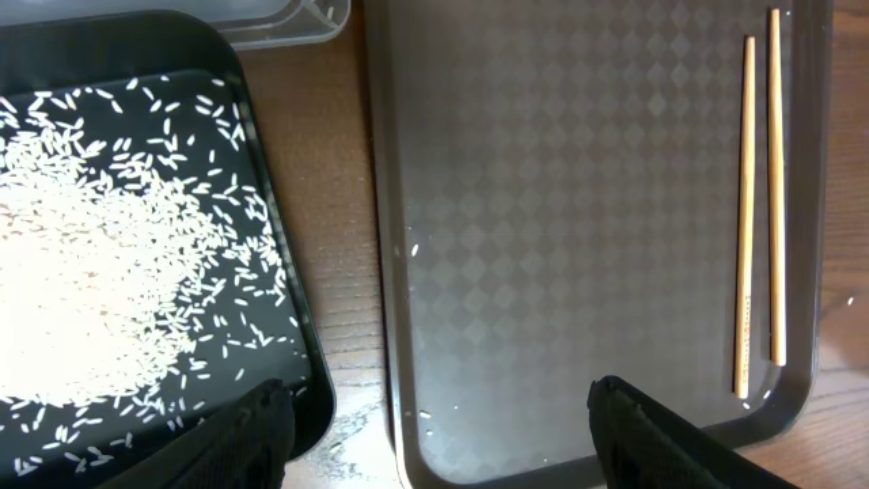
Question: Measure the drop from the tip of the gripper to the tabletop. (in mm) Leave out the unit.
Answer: 141

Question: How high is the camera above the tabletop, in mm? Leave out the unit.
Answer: 229

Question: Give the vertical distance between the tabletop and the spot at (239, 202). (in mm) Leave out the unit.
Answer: 0

